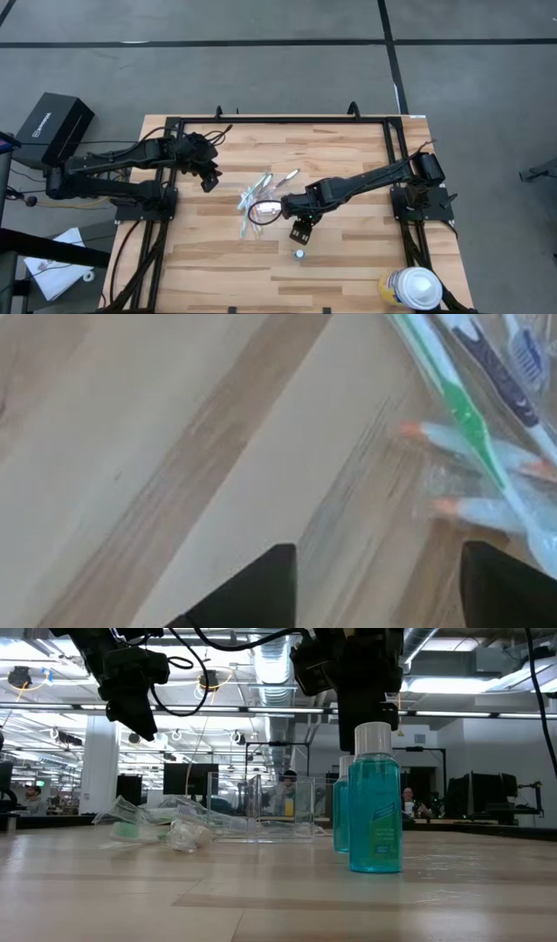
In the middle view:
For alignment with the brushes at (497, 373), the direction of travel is right.
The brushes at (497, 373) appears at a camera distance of 27.6 centimetres.
